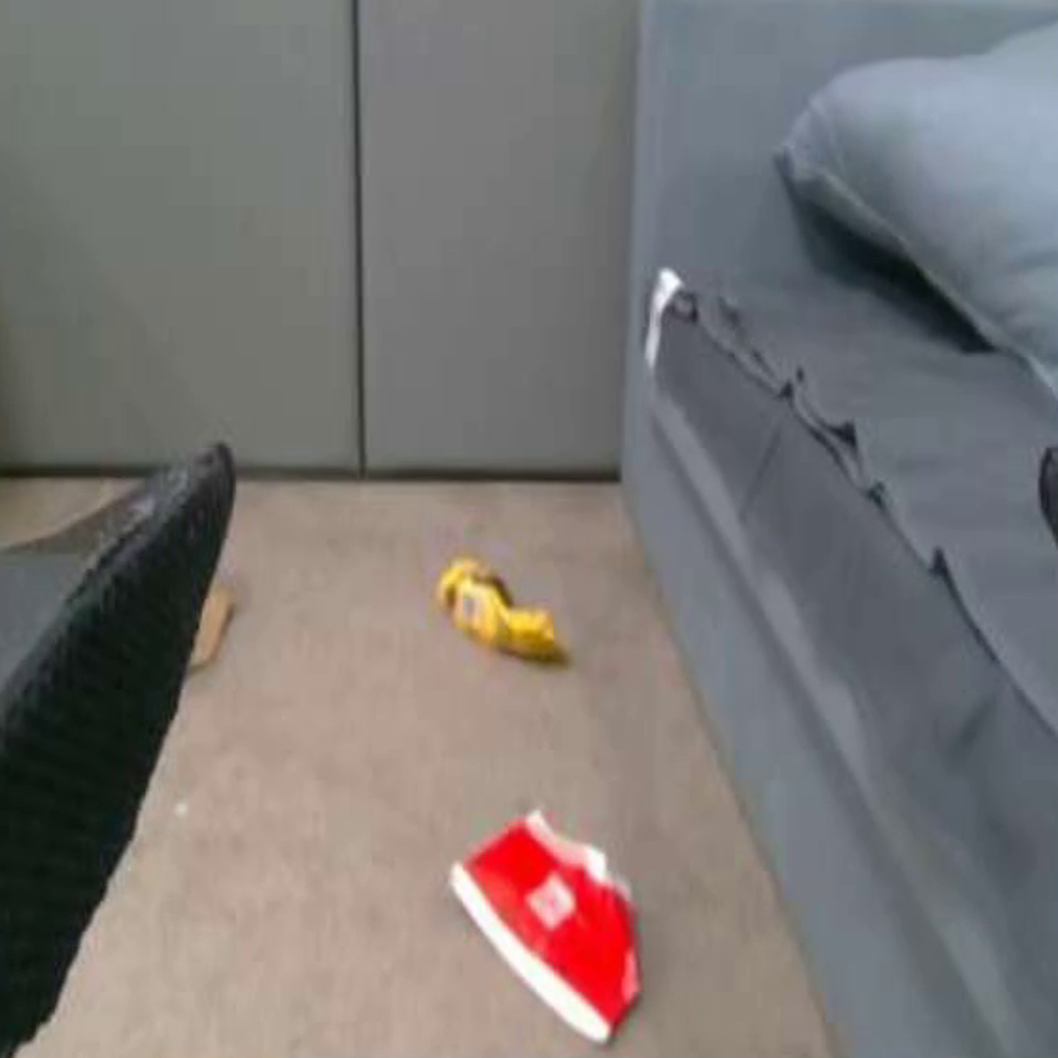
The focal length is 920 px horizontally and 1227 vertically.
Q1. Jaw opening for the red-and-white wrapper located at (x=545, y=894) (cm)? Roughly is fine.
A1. 10 cm.

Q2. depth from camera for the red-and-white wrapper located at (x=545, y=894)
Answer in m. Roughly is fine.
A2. 0.74 m.

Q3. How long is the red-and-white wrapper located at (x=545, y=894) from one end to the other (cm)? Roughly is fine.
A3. 16 cm.

